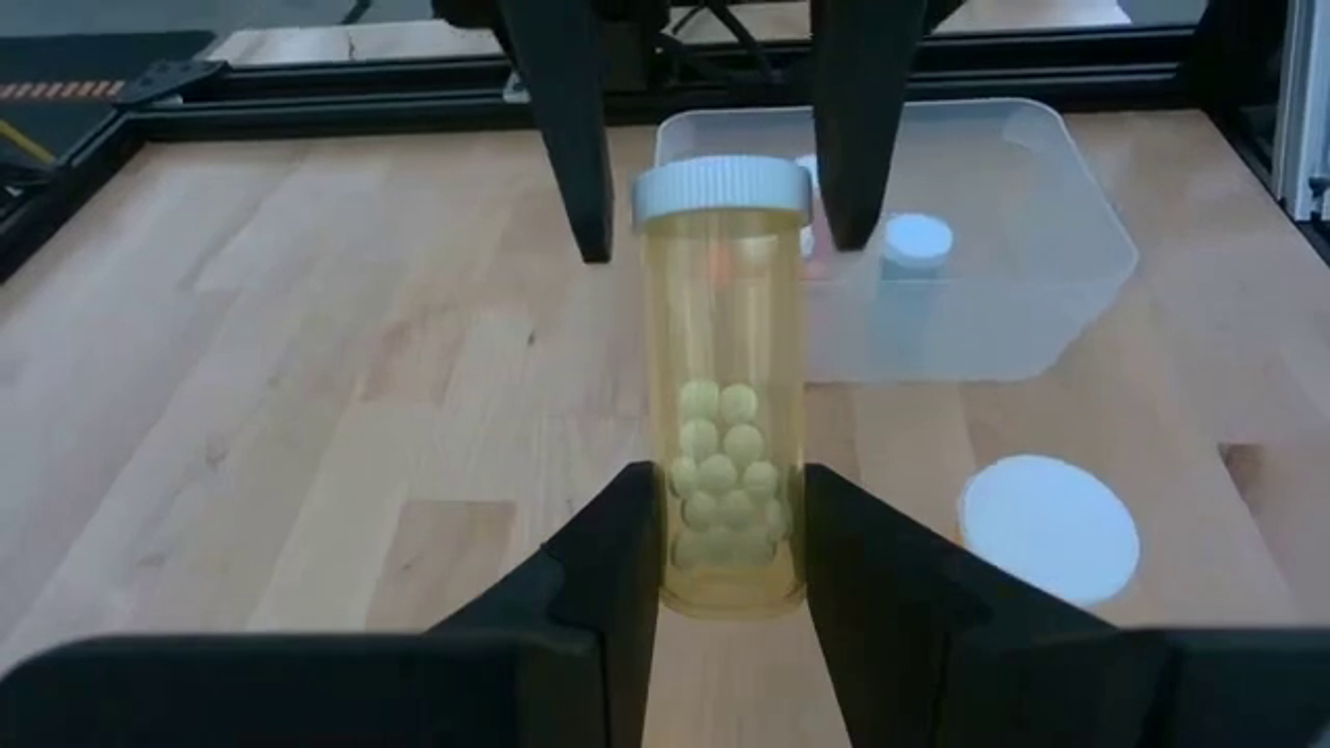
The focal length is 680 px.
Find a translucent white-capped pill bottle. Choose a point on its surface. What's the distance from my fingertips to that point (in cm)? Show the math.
Where the fingertips would meet: at (732, 498), depth: about 11.0 cm
Translucent white-capped pill bottle: at (717, 204), depth: about 8.9 cm
Forward = object depth - fingertip depth = 8.9 - 11.0 = -2.1 cm
Right of the fingertips: about -0.4 cm
Down from the fingertips: about -4.2 cm
Distance = sqrt(forward^2 + right^2 + down^2) = sqrt((-2.1)^2 + (-0.4)^2 + (-4.2)^2) = 4.7 cm
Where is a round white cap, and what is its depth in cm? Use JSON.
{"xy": [1046, 520], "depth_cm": 18.3}
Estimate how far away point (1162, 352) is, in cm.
29.6
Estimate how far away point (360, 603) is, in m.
0.253
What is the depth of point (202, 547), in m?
0.274
